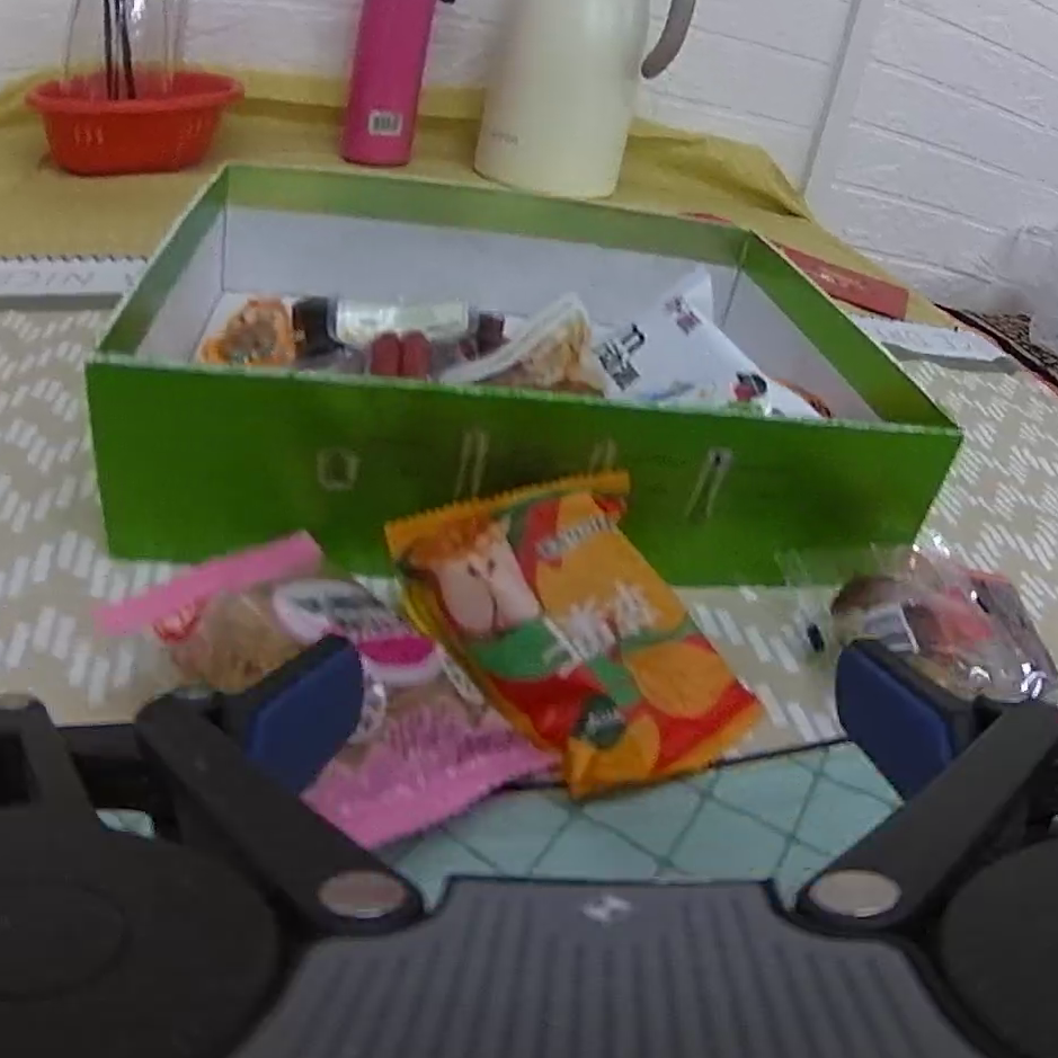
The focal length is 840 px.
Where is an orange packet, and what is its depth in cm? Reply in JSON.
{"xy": [533, 588], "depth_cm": 22.3}
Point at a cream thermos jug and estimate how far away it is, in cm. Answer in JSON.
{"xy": [571, 64], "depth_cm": 64.9}
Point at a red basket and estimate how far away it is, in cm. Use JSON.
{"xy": [95, 135], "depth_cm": 49.7}
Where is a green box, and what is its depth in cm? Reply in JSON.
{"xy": [214, 461], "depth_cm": 21.5}
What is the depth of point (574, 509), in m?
0.24
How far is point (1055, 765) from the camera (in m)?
0.08
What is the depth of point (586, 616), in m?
0.23
